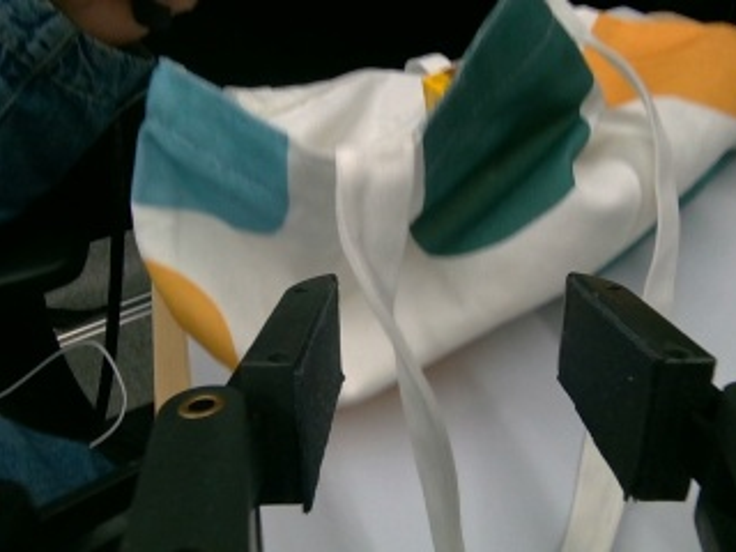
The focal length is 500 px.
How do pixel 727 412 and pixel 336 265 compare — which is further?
pixel 336 265

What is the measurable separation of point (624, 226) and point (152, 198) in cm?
21.0

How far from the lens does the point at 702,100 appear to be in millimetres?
259

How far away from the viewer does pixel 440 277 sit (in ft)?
0.736

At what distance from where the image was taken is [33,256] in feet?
1.270

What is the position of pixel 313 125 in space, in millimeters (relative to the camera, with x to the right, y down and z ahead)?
(-32, -92, 308)

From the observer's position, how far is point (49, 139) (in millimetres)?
375

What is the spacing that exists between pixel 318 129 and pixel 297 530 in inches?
8.55

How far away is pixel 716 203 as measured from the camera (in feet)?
0.946

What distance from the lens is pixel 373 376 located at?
221mm

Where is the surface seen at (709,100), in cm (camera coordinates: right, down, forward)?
(18.8, -9.7, 25.9)

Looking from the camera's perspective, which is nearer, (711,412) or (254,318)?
(711,412)

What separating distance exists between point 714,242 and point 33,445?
0.421 metres

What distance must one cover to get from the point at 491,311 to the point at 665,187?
0.120m

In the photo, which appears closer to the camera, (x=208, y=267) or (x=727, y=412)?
(x=727, y=412)

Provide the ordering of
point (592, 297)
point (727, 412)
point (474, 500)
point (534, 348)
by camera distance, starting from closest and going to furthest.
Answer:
1. point (727, 412)
2. point (592, 297)
3. point (474, 500)
4. point (534, 348)

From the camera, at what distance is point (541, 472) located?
206 mm

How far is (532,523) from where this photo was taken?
0.638 ft

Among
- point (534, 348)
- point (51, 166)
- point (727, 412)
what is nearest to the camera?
point (727, 412)

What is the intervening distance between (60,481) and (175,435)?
297mm

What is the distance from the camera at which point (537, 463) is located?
8.21 inches

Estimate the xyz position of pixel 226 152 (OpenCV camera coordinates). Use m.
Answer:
(-0.054, -0.048, 0.199)

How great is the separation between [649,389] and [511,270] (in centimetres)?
15.4
